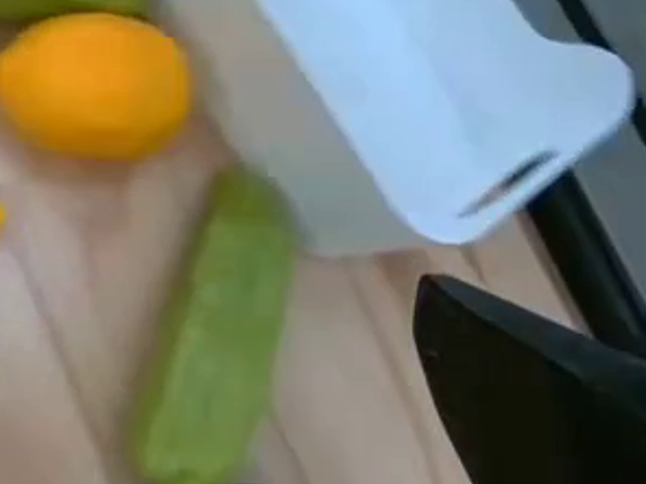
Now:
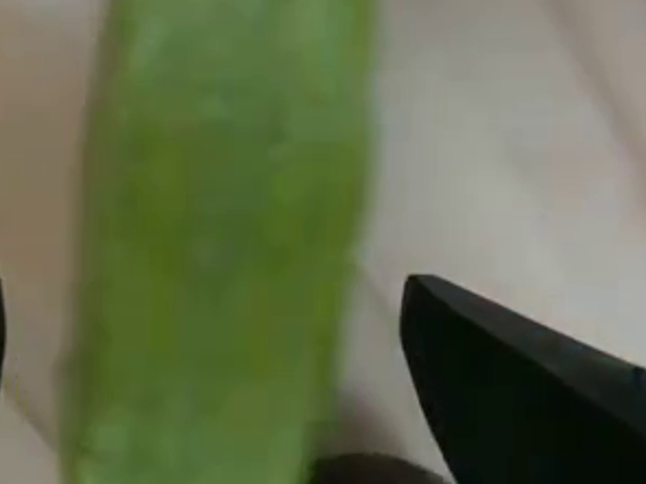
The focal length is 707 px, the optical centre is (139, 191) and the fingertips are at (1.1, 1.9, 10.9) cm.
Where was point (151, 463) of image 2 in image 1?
[177, 436]
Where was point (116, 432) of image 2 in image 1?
[163, 420]
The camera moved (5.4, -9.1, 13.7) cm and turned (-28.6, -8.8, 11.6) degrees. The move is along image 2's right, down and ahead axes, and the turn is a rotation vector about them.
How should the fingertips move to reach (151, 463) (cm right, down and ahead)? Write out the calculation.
Same point in image 1: (177, 436)
Lens distortion: small
With the camera's turn undone = (177, 436) rotated by (28.6, 8.8, -11.6) degrees = (298, 52)
Parallax in y = 52 - 463 = -411 px
Pixels from centre = 52 - 191 = -139 px
Depth = (focal length · move down - pixels from centre · move ahead) / parallax = (707 · (-9.1) - (-139) · 13.7) / (-411) = (-6433.7 - (-1904.3)) / (-411) = -4529.4 / (-411) = 11.0 cm
Right of the camera = (x - centre x) · depth / focal length = (151 - 139) · 11.0 / 707 = 0.2 cm
Down from the camera = (y - centre y) · depth / focal length = (463 - 191) · 11.0 / 707 = 4.2 cm
From the fingertips = (right, down, depth) - fingertips = (0.2, 4.2, 11.0) - (1.1, 1.9, 10.9) = (-0.9, 2.3, 0.1) cm
Between the fingers? no
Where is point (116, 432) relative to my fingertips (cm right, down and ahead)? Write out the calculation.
Same point in image 1: (163, 420)
Lens distortion: small
With the camera's turn undone = (163, 420) rotated by (28.6, 8.8, -11.6) degrees = (282, 40)
Parallax in y = 40 - 432 = -392 px
Pixels from centre = 40 - 191 = -151 px
Depth = (focal length · move down - pixels from centre · move ahead) / parallax = (707 · (-9.1) - (-151) · 13.7) / (-392) = (-6433.7 - (-2068.7)) / (-392) = -4365 / (-392) = 11.1 cm
Right of the camera = (x - centre x) · depth / focal length = (116 - 139) · 11.1 / 707 = -0.4 cm
Down from the camera = (y - centre y) · depth / focal length = (432 - 191) · 11.1 / 707 = 3.8 cm
From the fingertips = (right, down, depth) - fingertips = (-0.4, 3.8, 11.1) - (1.1, 1.9, 10.9) = (-1.5, 1.9, 0.2) cm
Between the fingers? no
